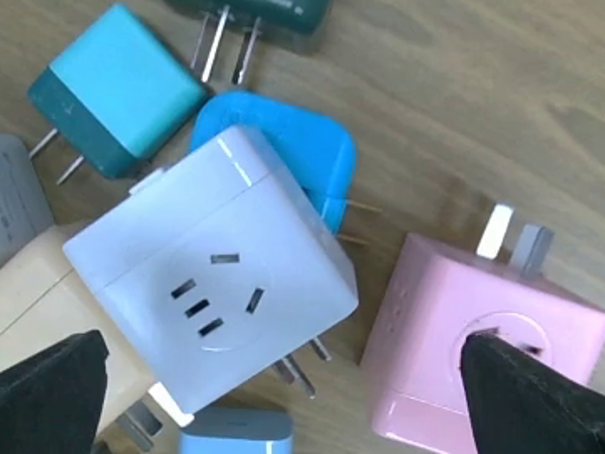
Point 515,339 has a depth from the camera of 18.9 cm.
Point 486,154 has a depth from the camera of 24.5 cm.
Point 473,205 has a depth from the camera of 24.7 cm.
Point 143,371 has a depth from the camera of 19.5 cm.
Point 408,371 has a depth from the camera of 18.8 cm.
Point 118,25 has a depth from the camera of 21.5 cm.
